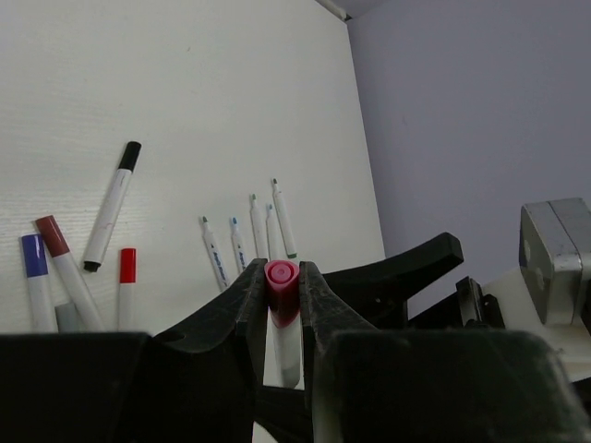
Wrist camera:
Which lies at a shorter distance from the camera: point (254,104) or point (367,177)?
Point (254,104) sits closer.

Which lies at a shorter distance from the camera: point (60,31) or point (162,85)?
Point (60,31) sits closer.

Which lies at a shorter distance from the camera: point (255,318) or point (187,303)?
Point (255,318) sits closer.

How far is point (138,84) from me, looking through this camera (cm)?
Somewhere near 34.5 centimetres.

